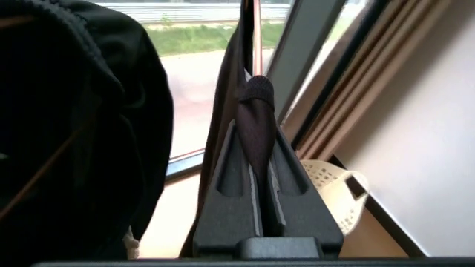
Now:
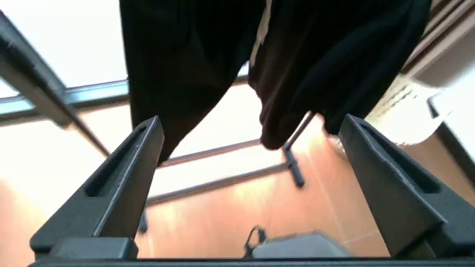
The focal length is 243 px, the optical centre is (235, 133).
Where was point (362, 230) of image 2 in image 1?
out of view
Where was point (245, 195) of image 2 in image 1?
out of view
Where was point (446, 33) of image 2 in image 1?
[340, 125]
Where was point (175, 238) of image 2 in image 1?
out of view
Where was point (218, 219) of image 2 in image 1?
out of view
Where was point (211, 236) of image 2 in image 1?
out of view
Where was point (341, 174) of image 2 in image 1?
out of view
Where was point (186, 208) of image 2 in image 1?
out of view
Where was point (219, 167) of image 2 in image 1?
out of view
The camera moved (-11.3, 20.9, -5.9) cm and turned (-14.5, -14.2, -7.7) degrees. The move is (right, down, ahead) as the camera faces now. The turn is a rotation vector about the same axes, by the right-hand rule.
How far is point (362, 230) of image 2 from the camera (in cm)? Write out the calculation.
Same point in image 1: out of view, so can't triangulate
Estimated depth ≈ 114.0 cm
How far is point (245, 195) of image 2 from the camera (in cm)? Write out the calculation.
Same point in image 1: out of view, so can't triangulate
Estimated depth ≈ 115.9 cm
